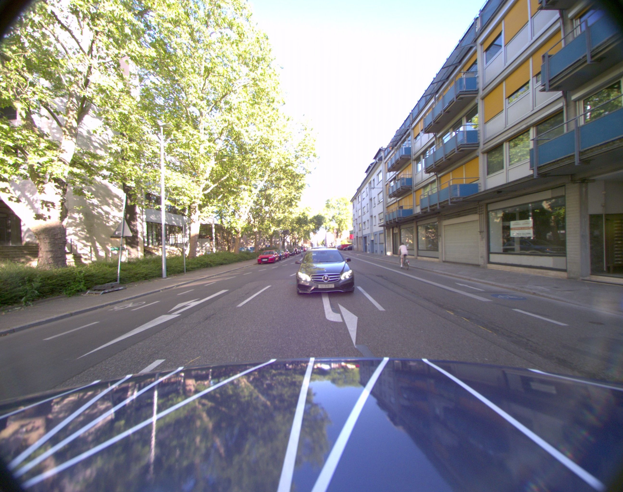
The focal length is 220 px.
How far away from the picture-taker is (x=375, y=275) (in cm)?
1189

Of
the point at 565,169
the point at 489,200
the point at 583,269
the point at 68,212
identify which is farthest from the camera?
the point at 489,200

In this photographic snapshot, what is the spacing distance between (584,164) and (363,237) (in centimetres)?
3700

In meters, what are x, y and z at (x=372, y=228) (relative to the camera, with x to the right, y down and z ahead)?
(9.60, -3.17, 34.87)

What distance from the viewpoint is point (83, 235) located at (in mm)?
15758

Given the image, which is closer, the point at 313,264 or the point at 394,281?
the point at 313,264

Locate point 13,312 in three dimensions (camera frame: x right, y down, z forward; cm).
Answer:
(-857, 183, 627)

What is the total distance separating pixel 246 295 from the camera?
7946 mm

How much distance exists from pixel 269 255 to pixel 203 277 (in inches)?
376

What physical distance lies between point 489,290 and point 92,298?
14.4 meters

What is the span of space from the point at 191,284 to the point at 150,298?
2874 mm

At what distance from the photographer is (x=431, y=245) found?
23.1 metres

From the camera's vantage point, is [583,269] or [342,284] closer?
[342,284]

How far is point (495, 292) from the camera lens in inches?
290

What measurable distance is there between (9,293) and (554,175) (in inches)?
655

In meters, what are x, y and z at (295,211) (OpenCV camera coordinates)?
(-3.31, -7.25, 42.53)

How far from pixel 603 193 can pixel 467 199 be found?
14.3 feet

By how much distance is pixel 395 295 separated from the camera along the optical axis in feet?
23.8

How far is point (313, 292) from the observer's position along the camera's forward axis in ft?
21.4

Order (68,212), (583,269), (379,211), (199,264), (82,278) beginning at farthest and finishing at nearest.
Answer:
(379,211), (199,264), (68,212), (82,278), (583,269)

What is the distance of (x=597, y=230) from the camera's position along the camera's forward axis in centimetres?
708

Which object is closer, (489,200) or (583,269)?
(583,269)

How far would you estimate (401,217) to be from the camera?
1947cm
